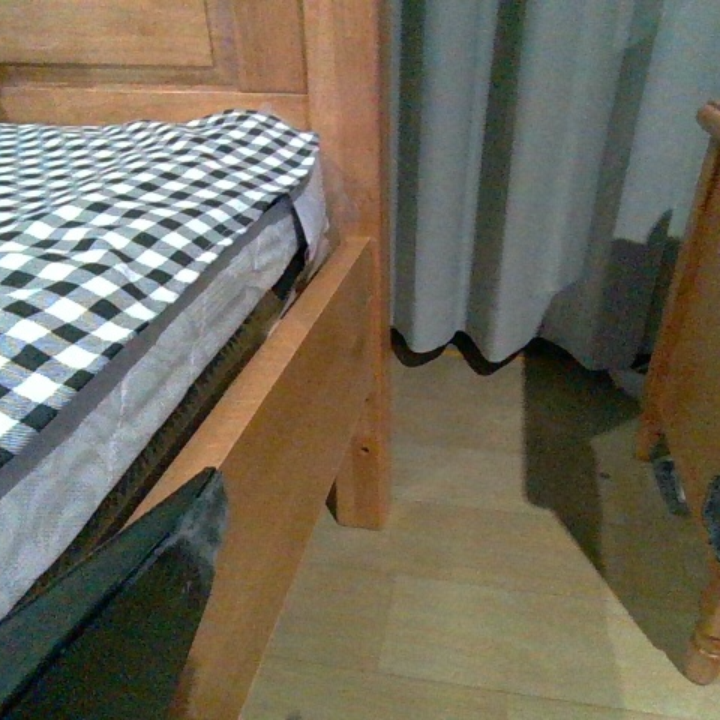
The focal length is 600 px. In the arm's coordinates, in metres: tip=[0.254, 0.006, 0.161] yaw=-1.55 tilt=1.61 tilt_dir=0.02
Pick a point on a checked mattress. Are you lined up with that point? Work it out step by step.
Checked mattress: at (66, 255)
Going straight down, the gripper lands: below the image
Gap right in the image: about -0.156 m
Gap up in the image: about 0.169 m
Image right, in the arm's axes = (cos(yaw), sin(yaw)) = (cos(-1.55), sin(-1.55)) = (0.021, -1.000)
Image up, in the arm's axes = (-sin(yaw), cos(yaw)) = (1.000, 0.021)
Move = gap right * image right + gap up * image up = -0.156 * (0.021, -1.000) + 0.169 * (1.000, 0.021) = (0.166, 0.160) m
New position = tip + move = (0.254, 0.006) + (0.166, 0.160) = (0.420, 0.166) m
Distance to move = sqrt(0.166^2 + 0.160^2) = 0.231 m
Lined up (within 0.02 m)? 0.231 >= 0.02, so no
